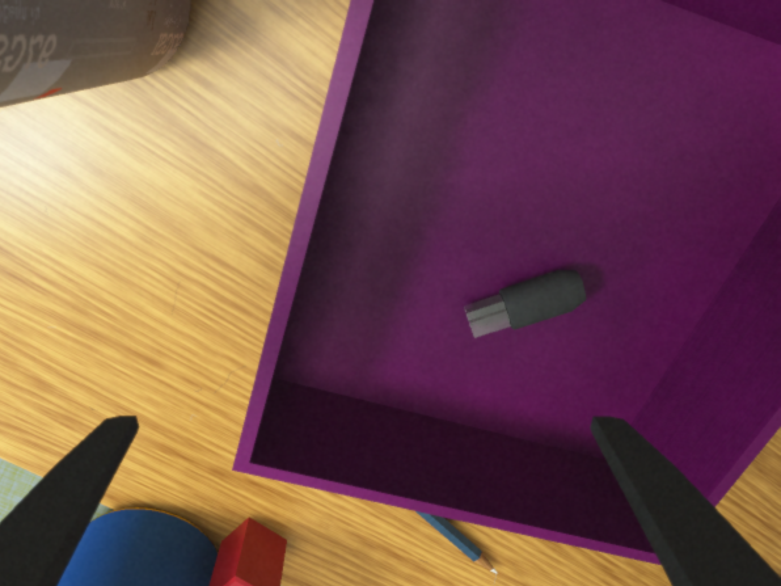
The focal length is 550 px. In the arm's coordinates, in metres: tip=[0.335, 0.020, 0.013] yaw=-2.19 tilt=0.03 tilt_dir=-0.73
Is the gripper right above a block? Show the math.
Block: pixel (248, 572)
Spot straight below the gripper: (363, 255)
Error right in the image ≈ -0.054 m
Error up in the image ≈ -0.145 m
Image right, in the arm's axes = (cos(yaw), sin(yaw)) = (cos(-2.19), sin(-2.19)) = (-0.580, -0.814)
Image up, in the arm's axes = (-sin(yaw), cos(yaw)) = (0.814, -0.580)
Move = error right * image right + error up * image up = -0.054 * (-0.580, -0.814) + (-0.145) * (0.814, -0.580) = (-0.087, 0.128) m
New position = tip + move = (0.335, 0.020) + (-0.087, 0.128) = (0.248, 0.148) m
Length of the move = sqrt((-0.087)^2 + 0.128^2) = 0.155 m
Lined up (within 0.02 m)? 0.155 >= 0.02, so no
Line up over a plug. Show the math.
Plug: pixel (527, 303)
Spot straight below the gripper: (363, 255)
Error right in the image ≈ 0.061 m
Error up in the image ≈ -0.014 m
Image right, in the arm's axes = (cos(yaw), sin(yaw)) = (cos(-2.19), sin(-2.19)) = (-0.580, -0.814)
Image up, in the arm's axes = (-sin(yaw), cos(yaw)) = (0.814, -0.580)
Move = error right * image right + error up * image up = 0.061 * (-0.580, -0.814) + (-0.014) * (0.814, -0.580) = (-0.047, -0.042) m
New position = tip + move = (0.335, 0.020) + (-0.047, -0.042) = (0.288, -0.022) m
Length of the move = sqrt((-0.047)^2 + (-0.042)^2) = 0.063 m
Lined up to begin with (within 0.02 m)? 0.063 >= 0.02, so no
